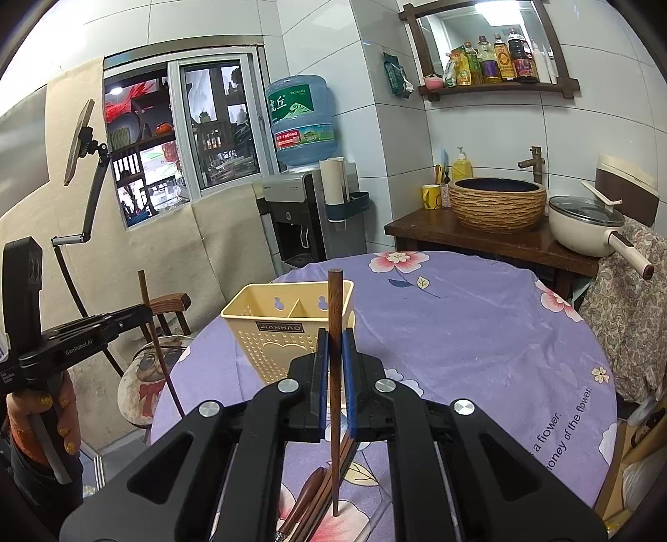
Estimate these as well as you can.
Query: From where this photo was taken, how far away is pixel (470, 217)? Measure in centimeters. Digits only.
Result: 75.0
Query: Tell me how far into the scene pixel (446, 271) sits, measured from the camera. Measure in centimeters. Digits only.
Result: 56.1
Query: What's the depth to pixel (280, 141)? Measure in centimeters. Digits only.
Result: 94.0
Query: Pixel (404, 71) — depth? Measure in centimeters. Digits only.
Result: 89.0
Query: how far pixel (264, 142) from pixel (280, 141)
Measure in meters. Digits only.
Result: 0.235
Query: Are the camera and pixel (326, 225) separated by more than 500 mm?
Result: yes
